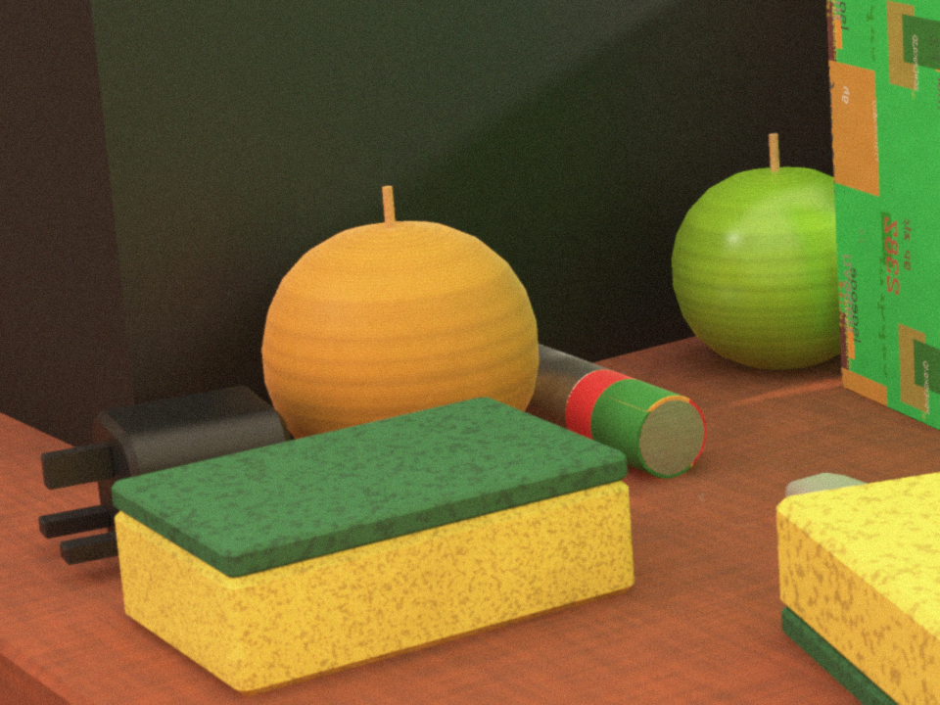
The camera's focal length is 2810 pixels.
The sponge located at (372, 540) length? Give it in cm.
11.4 cm
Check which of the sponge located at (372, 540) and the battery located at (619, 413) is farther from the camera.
the battery
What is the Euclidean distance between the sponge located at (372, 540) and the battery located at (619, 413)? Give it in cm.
12.9 cm
